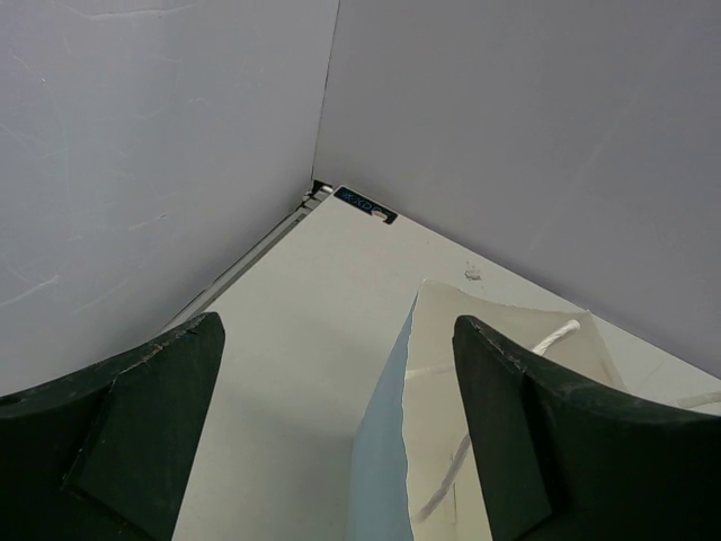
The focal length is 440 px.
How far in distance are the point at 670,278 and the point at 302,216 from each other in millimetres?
547

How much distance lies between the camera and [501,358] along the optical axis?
0.329 ft

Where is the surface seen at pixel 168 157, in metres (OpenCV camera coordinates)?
(-0.176, -0.113, 0.421)

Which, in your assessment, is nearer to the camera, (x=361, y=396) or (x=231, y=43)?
(x=231, y=43)

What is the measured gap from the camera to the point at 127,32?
1.048 feet

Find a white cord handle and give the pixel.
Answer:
[558, 334]

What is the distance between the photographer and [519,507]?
0.089 m

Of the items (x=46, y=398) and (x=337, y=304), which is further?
(x=337, y=304)

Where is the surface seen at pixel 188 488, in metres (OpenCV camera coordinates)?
(-0.153, 0.200, 0.412)

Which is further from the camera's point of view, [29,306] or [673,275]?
[673,275]

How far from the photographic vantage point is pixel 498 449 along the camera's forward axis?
0.337 ft

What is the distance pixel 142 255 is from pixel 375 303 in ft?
0.975

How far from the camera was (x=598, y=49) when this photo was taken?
1.586 feet

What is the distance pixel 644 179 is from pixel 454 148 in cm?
24.2

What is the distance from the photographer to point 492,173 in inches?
24.77

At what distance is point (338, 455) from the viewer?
1.506ft

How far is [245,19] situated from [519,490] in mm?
464

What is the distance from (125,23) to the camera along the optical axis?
314 mm
